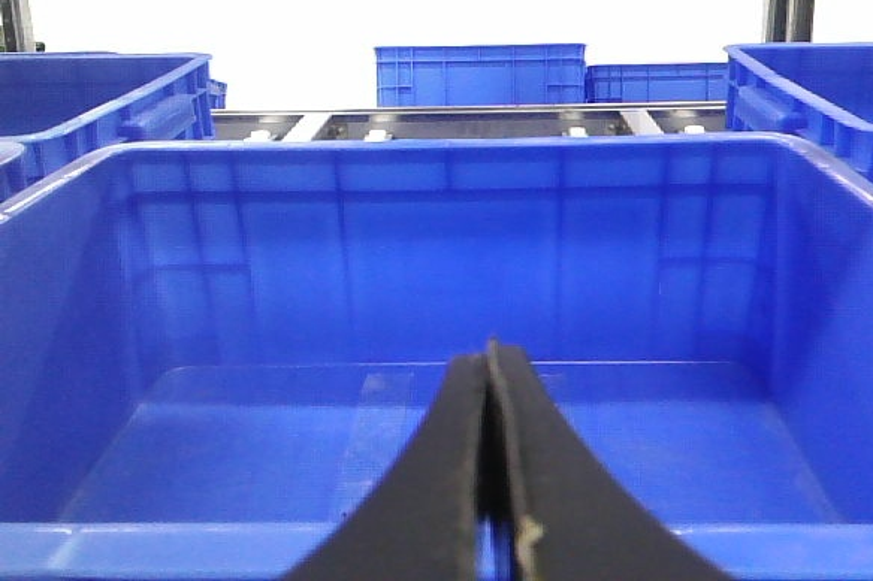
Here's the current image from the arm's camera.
Input: what's the side-to-side gap from the fingers to the box at x=450, y=150
[cm]
Output: left by 2.0 cm
Input: The box at x=450, y=150: still ahead of the fingertips after they advance 80 cm in the direction they face?
Output: no
